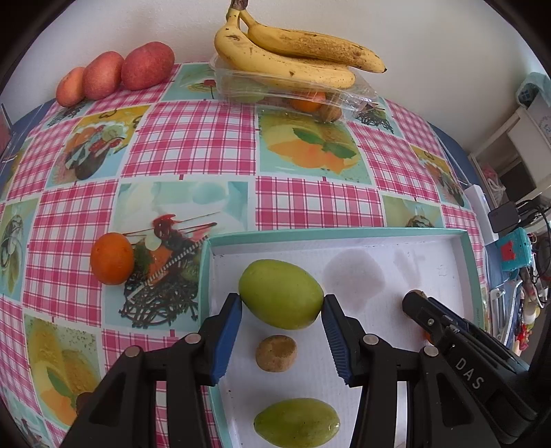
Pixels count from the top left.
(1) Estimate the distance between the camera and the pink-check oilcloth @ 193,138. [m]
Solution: 0.170 m.
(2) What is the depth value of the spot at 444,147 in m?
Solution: 0.313 m.
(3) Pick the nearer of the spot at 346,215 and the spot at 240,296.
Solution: The spot at 240,296.
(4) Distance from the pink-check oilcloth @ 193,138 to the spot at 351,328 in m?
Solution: 0.196 m.
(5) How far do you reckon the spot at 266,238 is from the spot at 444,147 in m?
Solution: 0.449 m.
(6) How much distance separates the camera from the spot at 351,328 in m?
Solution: 0.082 m.
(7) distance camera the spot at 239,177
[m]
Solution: 0.166 m.
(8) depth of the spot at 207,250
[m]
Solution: 0.118 m.
